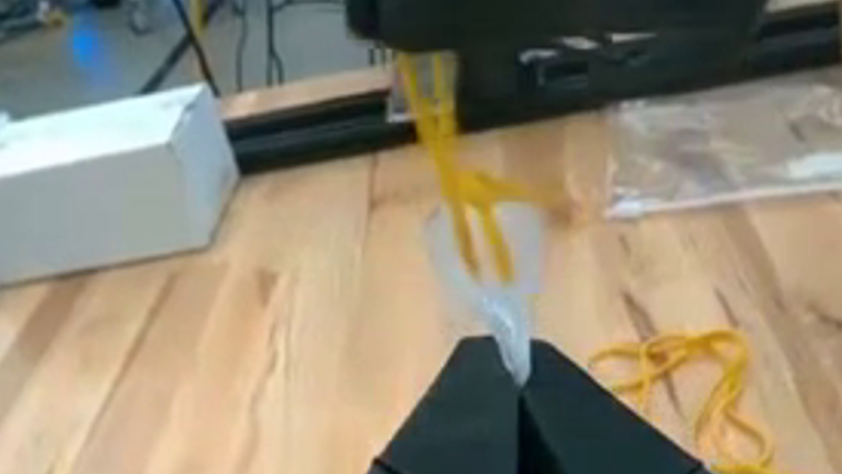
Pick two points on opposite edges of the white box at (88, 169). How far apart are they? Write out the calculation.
Real size ≈ 11.0 cm
Opposite edges: (77, 112), (108, 265)
Size in the image = √((108 − 77)² + (265 − 112)²) = 156 px
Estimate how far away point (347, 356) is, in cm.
51.3
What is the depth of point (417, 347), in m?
0.507
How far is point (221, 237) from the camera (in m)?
0.664
